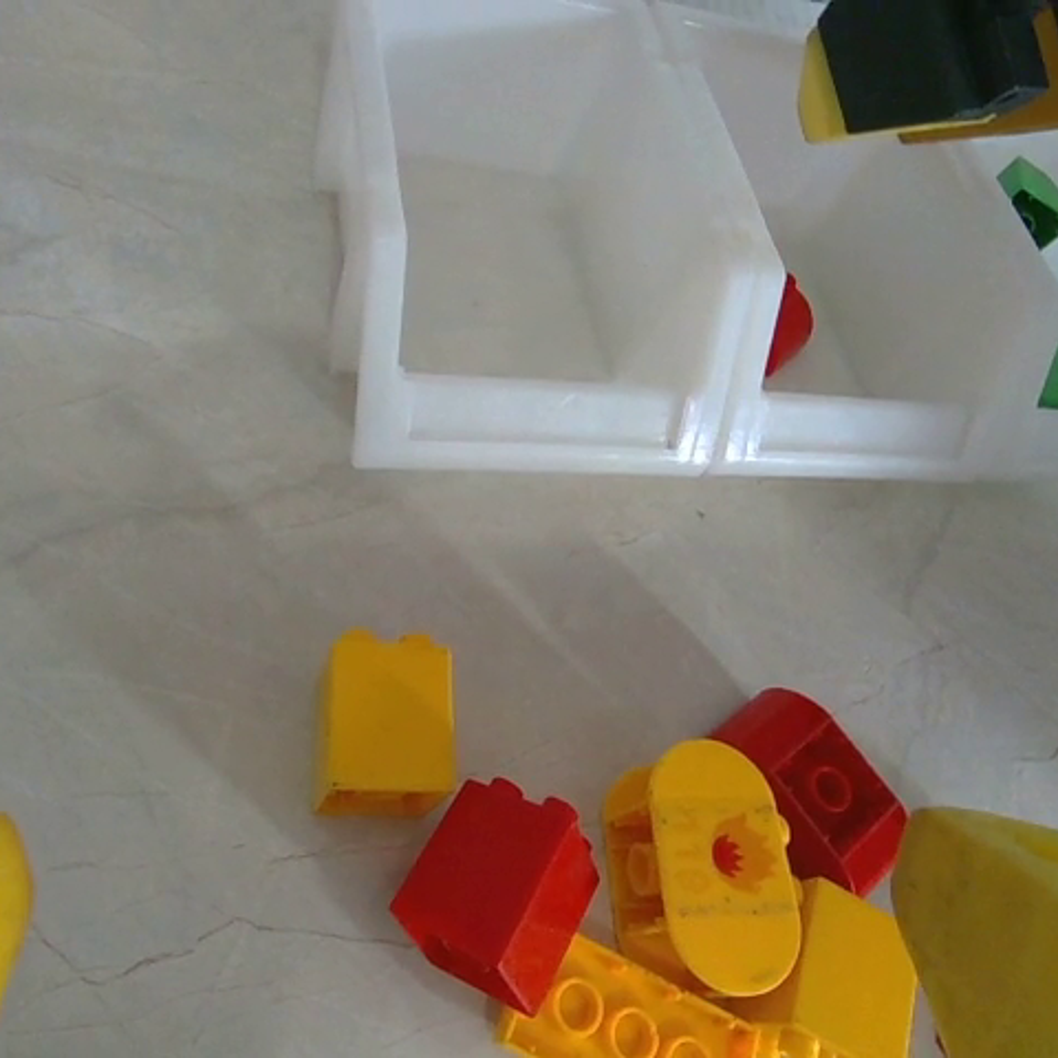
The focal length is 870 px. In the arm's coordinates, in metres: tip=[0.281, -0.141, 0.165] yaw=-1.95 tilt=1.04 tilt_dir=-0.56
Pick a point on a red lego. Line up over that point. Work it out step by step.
Red lego: pixel (492, 902)
Going straight down, the gripper lands at: (287, 977)
Offset right in the picture ~ 0.041 m
Offset up in the picture ~ 0.013 m
Picture right, in the arm's axes = (cos(yaw), sin(yaw)) = (cos(-1.95), sin(-1.95)) = (-0.370, -0.929)
Picture up, in the arm's axes = (-sin(yaw), cos(yaw)) = (0.929, -0.370)
Move = offset right * picture right + offset up * picture up = 0.041 * (-0.370, -0.929) + 0.013 * (0.929, -0.370) = (-0.003, -0.043) m
Target = tip + move = (0.281, -0.141) + (-0.003, -0.043) = (0.278, -0.184) m
Distance to move = sqrt((-0.003)**2 + (-0.043)**2) = 0.043 m
Lined up to begin with (within 0.02 m)? 0.043 >= 0.02, so no
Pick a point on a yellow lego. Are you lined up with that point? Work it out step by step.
Yellow lego: pixel (389, 717)
Going straight down, the gripper lands at: (287, 977)
Offset right in the picture ~ 0.016 m
Offset up in the picture ~ 0.056 m
Picture right, in the arm's axes = (cos(yaw), sin(yaw)) = (cos(-1.95), sin(-1.95)) = (-0.370, -0.929)
Picture up, in the arm's axes = (-sin(yaw), cos(yaw)) = (0.929, -0.370)
Move = offset right * picture right + offset up * picture up = 0.016 * (-0.370, -0.929) + 0.056 * (0.929, -0.370) = (0.046, -0.036) m
Target = tip + move = (0.281, -0.141) + (0.046, -0.036) = (0.327, -0.177) m
Distance to move = sqrt(0.046**2 + (-0.036)**2) = 0.058 m
Lined up (within 0.02 m)? 0.058 >= 0.02, so no
